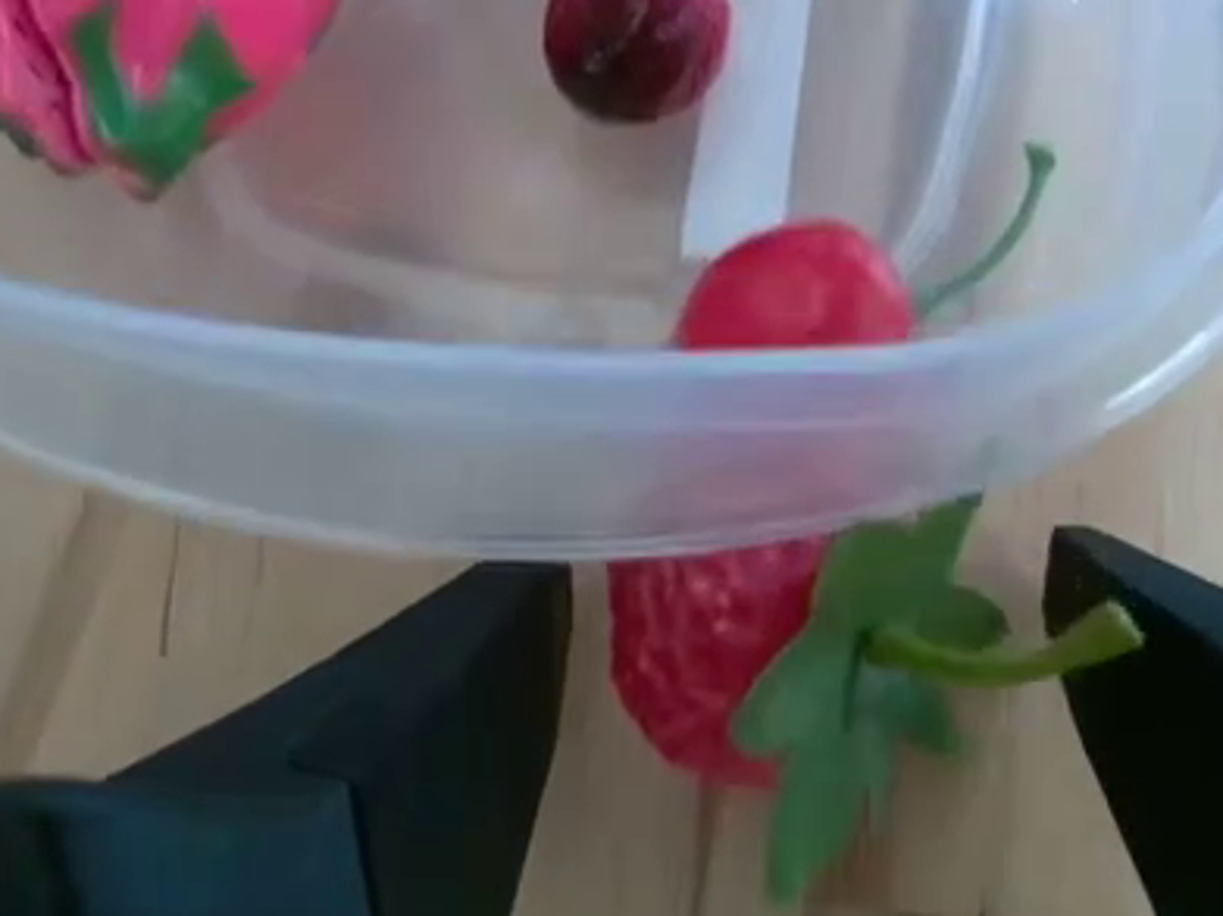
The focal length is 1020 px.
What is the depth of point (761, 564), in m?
0.088
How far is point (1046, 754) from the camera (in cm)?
11.4
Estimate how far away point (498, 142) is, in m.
0.147
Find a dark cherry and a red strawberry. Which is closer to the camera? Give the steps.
Dark cherry: pixel (633, 23), depth ≈ 11.9 cm
Red strawberry: pixel (705, 673), depth ≈ 9.0 cm
Compare the depths: 9.0 < 11.9
Closer to the camera: red strawberry
